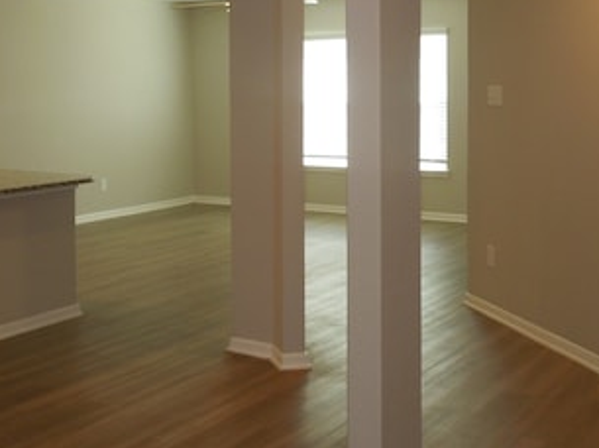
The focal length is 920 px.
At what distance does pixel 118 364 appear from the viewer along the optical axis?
4763mm

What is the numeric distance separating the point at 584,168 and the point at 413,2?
2.08 metres

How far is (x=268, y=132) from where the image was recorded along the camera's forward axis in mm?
4695

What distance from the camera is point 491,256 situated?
19.4 ft

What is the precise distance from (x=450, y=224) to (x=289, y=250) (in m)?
5.00

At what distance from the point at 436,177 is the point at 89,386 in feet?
19.7

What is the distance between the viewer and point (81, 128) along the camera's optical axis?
9.48 metres

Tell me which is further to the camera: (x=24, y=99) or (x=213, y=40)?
(x=213, y=40)

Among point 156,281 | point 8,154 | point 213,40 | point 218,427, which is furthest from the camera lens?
point 213,40

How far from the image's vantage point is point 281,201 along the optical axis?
15.4 feet

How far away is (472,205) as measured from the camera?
6066 mm

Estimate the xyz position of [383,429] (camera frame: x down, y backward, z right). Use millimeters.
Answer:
(668, -3179, 268)

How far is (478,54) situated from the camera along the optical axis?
5.83 m

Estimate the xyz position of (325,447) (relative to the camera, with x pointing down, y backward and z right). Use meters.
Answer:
(0.87, -3.78, 0.09)

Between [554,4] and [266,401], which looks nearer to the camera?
[266,401]

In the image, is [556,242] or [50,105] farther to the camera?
[50,105]

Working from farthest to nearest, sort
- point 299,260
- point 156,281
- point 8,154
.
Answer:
point 8,154, point 156,281, point 299,260

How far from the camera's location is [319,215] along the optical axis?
402 inches

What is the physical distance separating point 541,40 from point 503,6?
431mm

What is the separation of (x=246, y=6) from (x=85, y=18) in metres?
5.19

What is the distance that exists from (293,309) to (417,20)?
1.97 m

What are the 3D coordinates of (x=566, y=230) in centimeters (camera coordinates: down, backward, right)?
(2, -510, 138)

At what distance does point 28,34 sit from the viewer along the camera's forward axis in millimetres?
8652
